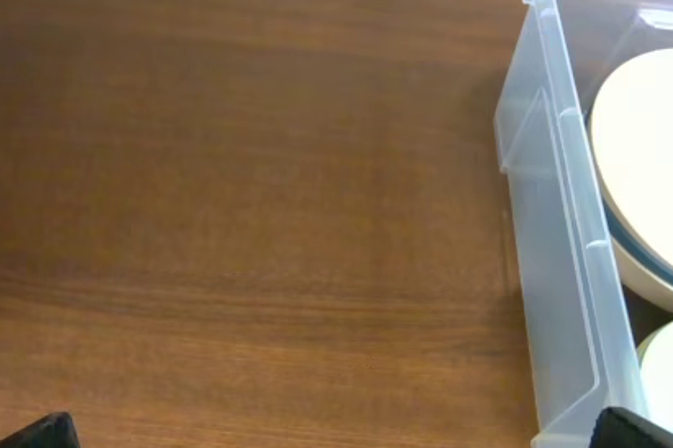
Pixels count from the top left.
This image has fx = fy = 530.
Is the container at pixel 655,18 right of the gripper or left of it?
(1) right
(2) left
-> 1
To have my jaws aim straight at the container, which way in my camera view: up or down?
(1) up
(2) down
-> 1
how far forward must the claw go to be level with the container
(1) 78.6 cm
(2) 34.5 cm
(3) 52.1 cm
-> 2
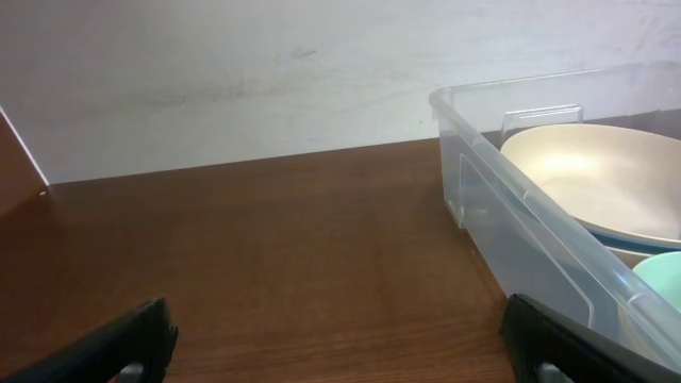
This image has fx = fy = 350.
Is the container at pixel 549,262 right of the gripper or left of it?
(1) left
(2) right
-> 2
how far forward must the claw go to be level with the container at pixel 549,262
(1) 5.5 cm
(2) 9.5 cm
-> 2
